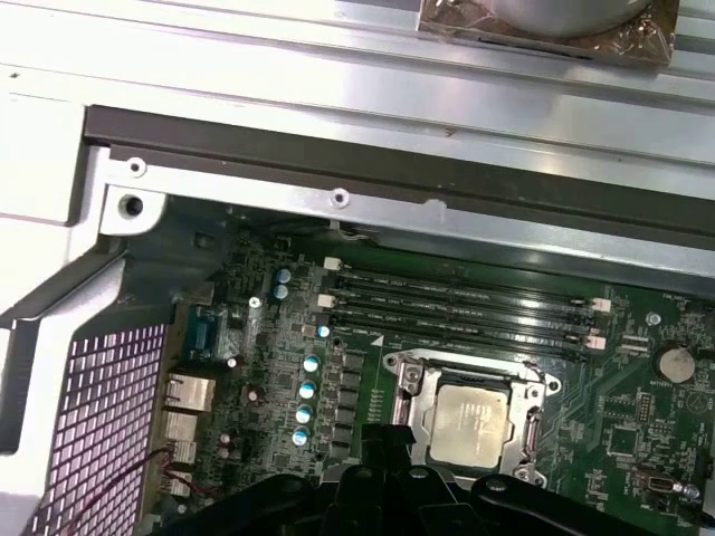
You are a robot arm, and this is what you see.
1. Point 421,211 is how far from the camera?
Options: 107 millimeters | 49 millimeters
107 millimeters
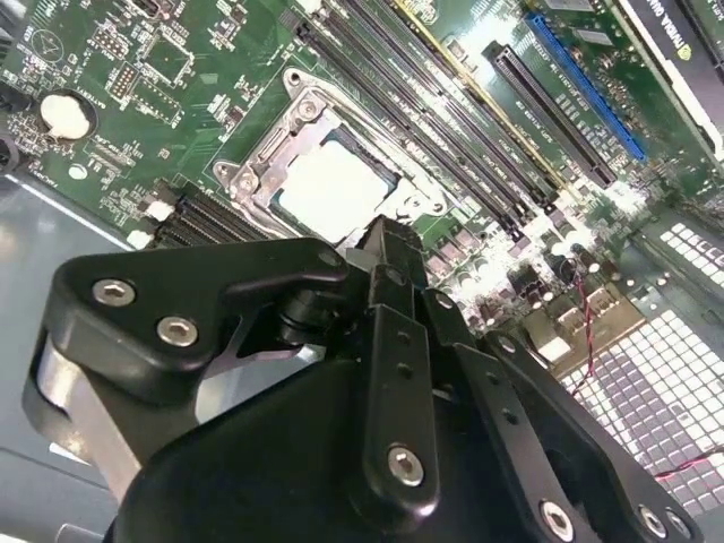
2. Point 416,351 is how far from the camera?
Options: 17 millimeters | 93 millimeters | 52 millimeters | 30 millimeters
93 millimeters
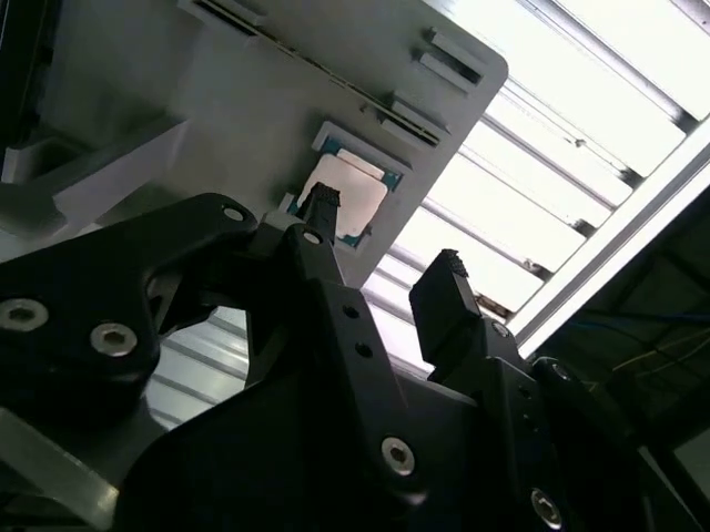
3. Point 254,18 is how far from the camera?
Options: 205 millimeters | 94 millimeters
205 millimeters
